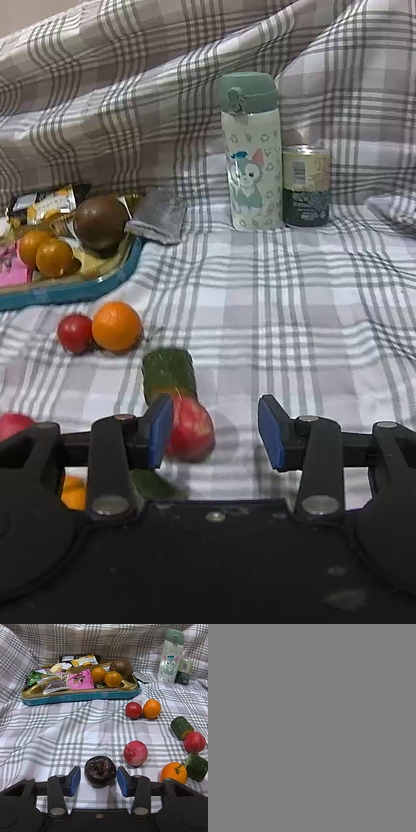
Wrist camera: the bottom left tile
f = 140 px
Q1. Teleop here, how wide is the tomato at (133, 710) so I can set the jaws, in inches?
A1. 1.4 inches

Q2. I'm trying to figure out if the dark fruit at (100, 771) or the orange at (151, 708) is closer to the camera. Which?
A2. The dark fruit

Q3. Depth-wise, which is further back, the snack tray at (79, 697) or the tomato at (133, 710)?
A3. The snack tray

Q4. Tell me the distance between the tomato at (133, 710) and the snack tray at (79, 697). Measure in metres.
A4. 0.128 metres

